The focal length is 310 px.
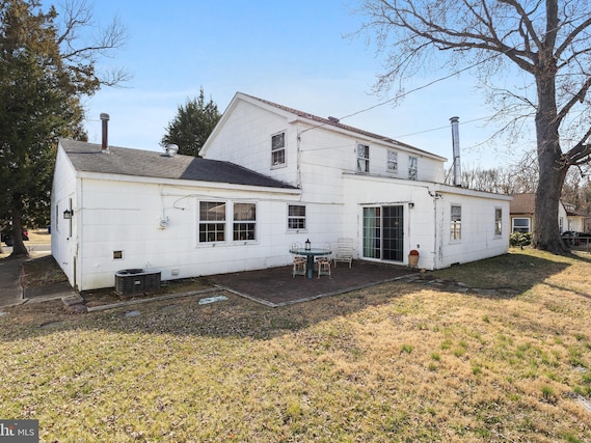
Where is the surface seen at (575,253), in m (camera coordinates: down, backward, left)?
(1.72, -16.14, -14.95)

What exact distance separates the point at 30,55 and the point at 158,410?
18.2m

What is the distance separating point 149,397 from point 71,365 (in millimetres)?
1524

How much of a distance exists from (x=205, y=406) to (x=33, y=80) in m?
17.5

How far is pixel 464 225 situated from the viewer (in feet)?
39.7

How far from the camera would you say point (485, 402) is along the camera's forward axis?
10.4ft

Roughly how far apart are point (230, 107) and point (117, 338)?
1267 cm

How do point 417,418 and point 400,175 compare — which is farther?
point 400,175

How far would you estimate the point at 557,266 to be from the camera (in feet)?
38.9

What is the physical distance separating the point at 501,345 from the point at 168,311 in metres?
5.82

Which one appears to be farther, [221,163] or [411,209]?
[221,163]

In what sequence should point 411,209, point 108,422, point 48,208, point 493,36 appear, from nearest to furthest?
point 108,422, point 411,209, point 493,36, point 48,208

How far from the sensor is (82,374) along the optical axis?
375 cm

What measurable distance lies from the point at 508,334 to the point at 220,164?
11.7 metres

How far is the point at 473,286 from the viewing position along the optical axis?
327 inches

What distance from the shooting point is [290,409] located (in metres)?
3.03

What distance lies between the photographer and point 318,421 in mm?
2863

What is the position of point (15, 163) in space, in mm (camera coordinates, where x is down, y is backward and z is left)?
(-2644, -14089, 12738)

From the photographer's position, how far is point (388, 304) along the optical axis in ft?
21.7

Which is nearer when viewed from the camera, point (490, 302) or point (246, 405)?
point (246, 405)

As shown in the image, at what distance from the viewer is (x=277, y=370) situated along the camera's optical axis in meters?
3.78

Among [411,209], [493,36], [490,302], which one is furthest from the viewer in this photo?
[493,36]

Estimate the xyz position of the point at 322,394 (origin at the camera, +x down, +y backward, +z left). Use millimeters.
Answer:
(1858, -3280, -291)
